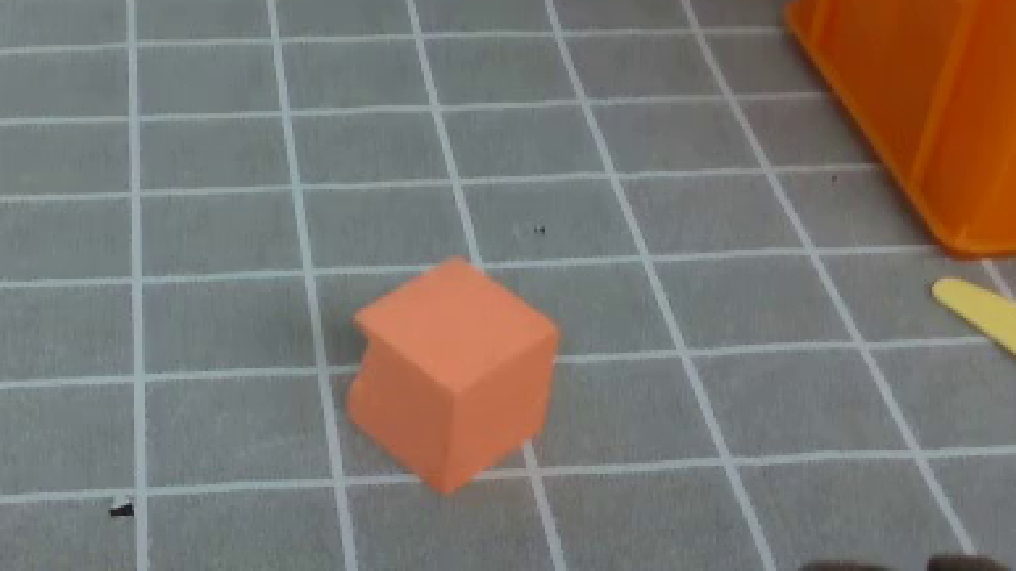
### Find the true width of the orange cube. A rough figure will do. Say it as you would aloud.
five centimetres

### How far does the camera sit from the orange cube? A rough figure will do. Say it as you would aloud.
thirty-eight centimetres

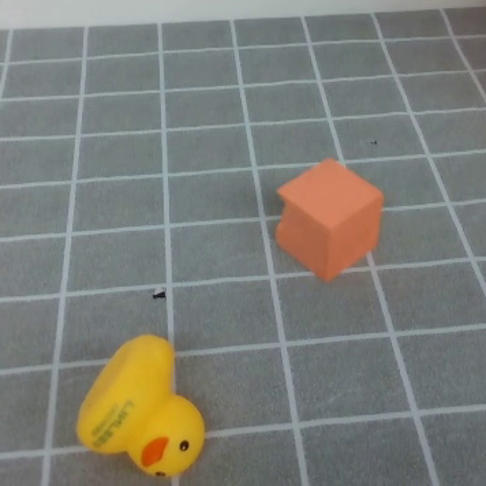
### How far does the camera sit from the orange cube? A rough figure will do. Say it as you would aloud.
thirty-eight centimetres

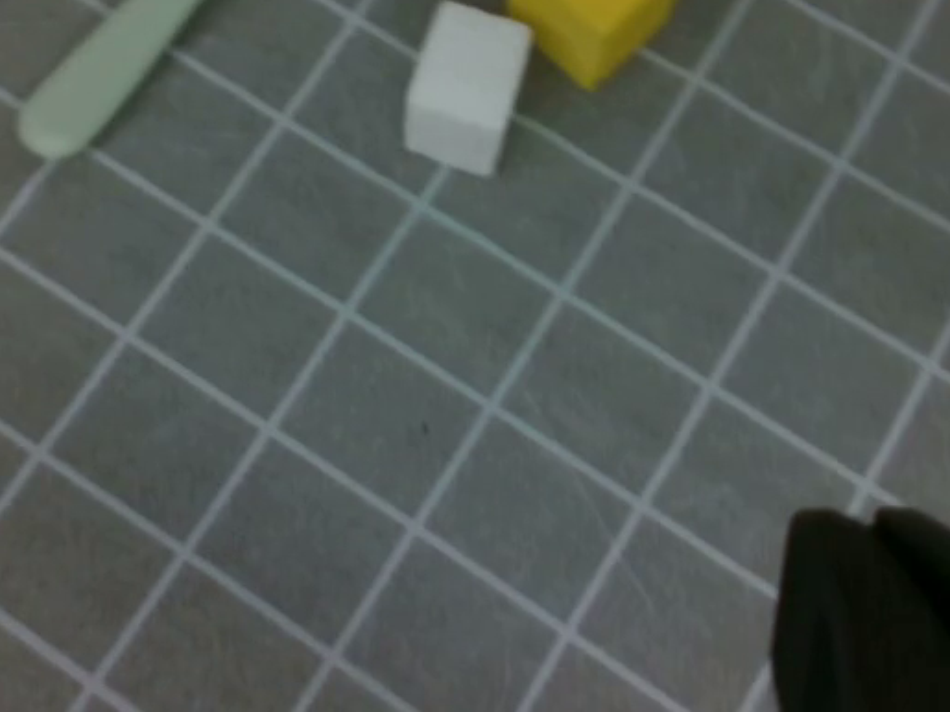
### How far does the camera sit from the white block? A rough figure will do. Say it as you would aloud.
thirty centimetres

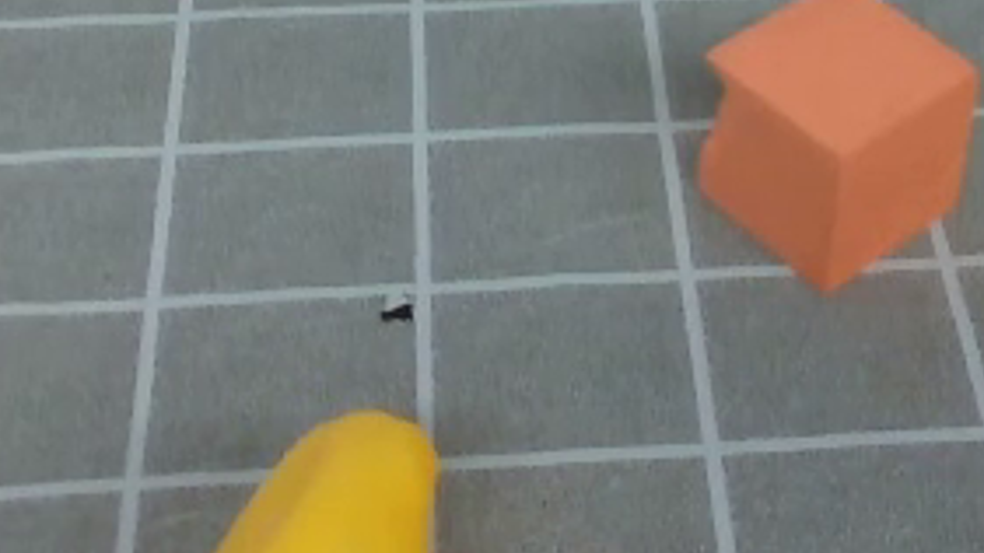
### How far does the camera sit from the orange cube? A rough figure will do. Say it as you would aloud.
thirty-eight centimetres

